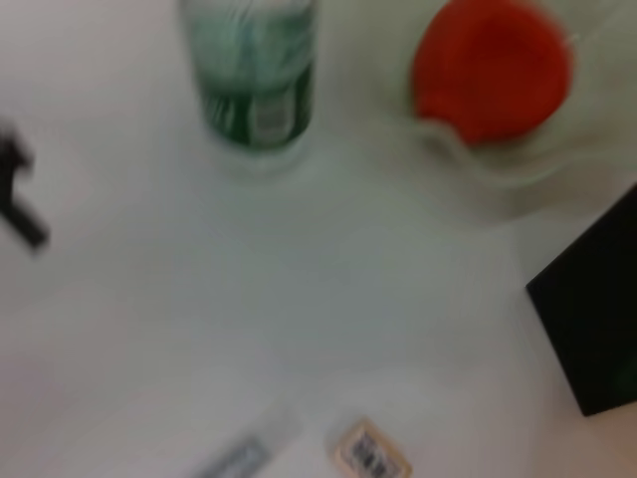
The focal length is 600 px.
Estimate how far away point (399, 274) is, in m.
0.317
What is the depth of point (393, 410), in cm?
28.4
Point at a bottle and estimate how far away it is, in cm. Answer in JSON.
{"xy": [251, 47], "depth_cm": 24.8}
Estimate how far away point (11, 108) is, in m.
0.353
